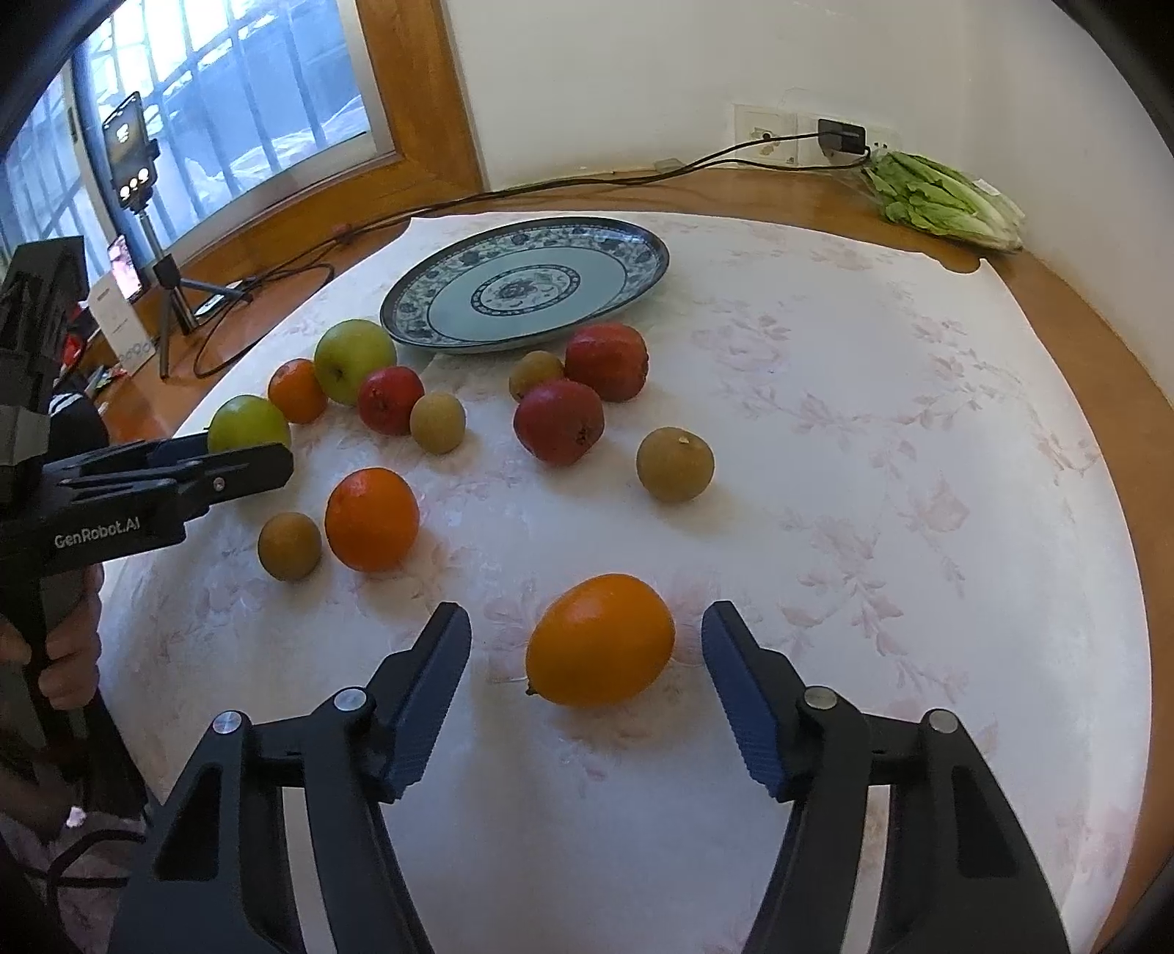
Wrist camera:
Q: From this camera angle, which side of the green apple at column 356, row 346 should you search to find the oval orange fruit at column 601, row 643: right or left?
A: Right.
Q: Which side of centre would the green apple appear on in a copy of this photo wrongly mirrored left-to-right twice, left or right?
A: Left.
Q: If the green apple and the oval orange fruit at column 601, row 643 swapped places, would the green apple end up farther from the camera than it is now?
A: No.
